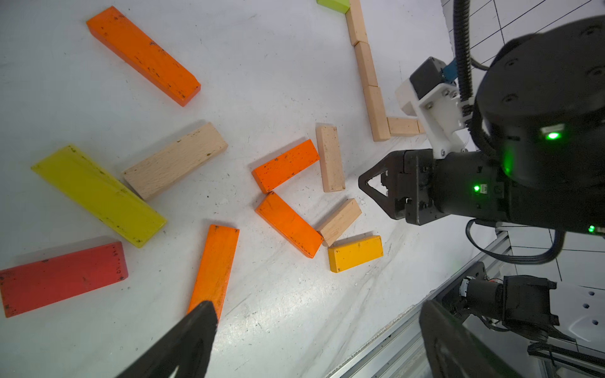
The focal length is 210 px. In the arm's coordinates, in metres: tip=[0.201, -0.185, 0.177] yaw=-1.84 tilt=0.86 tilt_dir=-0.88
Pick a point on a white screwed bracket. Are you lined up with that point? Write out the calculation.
White screwed bracket: pixel (432, 104)
Spot straight below the gripper: (232, 268)
Gap right in the picture ≈ 0.150 m
Gap up in the picture ≈ 0.149 m
Picture right, in the arm's axes = (cos(yaw), sin(yaw)) = (cos(-1.84), sin(-1.84)) = (-0.266, -0.964)
Picture up, in the arm's axes = (-sin(yaw), cos(yaw)) = (0.964, -0.266)
Move = gap right * picture right + gap up * picture up = 0.150 * (-0.266, -0.964) + 0.149 * (0.964, -0.266) = (0.104, -0.184) m
Goal = tip + move = (0.201, -0.185) + (0.104, -0.184) = (0.305, -0.369) m
Length of the move = sqrt(0.104^2 + (-0.184)^2) = 0.211 m
Lined up (within 0.02 m)? 0.211 >= 0.02, so no
